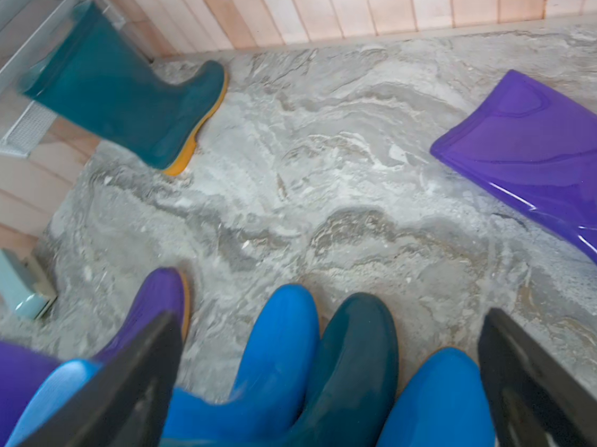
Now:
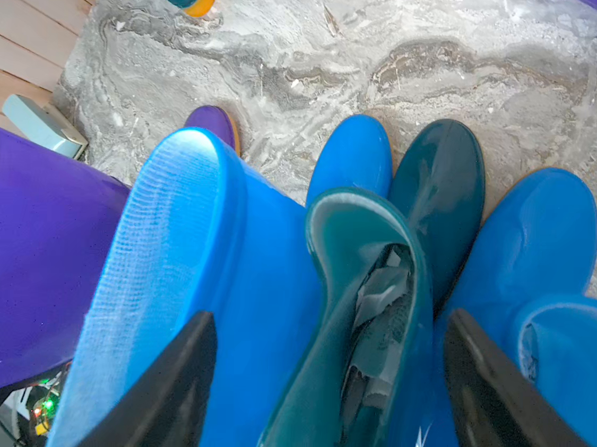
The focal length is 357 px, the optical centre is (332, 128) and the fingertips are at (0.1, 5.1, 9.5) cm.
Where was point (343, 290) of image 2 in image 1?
out of view
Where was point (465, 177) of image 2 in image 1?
[373, 363]
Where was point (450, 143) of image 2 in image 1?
[360, 326]
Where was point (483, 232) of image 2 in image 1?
[389, 420]
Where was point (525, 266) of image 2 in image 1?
out of view
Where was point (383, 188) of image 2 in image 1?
[306, 364]
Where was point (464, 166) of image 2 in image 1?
[372, 351]
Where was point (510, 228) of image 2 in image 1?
[409, 421]
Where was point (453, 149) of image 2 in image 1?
[362, 332]
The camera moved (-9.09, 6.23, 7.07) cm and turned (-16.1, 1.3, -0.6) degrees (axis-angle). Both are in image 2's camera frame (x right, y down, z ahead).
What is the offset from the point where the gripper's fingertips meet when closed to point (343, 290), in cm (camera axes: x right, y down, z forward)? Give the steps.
Same point in image 1: out of view, so can't triangulate
Depth ≈ 15.5 cm
Right of the camera ≈ 0.5 cm
Down from the camera ≈ 6.6 cm
From the fingertips = (right, down, depth) - fingertips = (0.5, 6.6, 15.5) - (0.1, 5.1, 9.5) = (0.4, 1.5, 6.0) cm
Between the fingers? no
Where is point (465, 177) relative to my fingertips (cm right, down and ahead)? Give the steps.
Same point in image 1: (373, 363)
Lens distortion: small
Without the rotation = (373, 363) rotated by (16.1, -1.3, 0.6) degrees = (358, 239)
Shift in x = 358 - 465 = -107 px
Pixels from centre = 358 - 332 = 26 px
Depth = (focal length · move right - pixels from centre · move ahead) / shift = (357 · (-9.09) - 26 · 7.07) / (-107) = (-3245.13 - 183.82) / (-107) = -3428.95 / (-107) = 32.0 cm
Right of the camera ≈ 12.0 cm
Down from the camera ≈ 4.1 cm
From the fingertips = (right, down, depth) - fingertips = (12.0, 4.1, 32.0) - (0.1, 5.1, 9.5) = (11.9, -1.0, 22.5) cm
Between the fingers? no
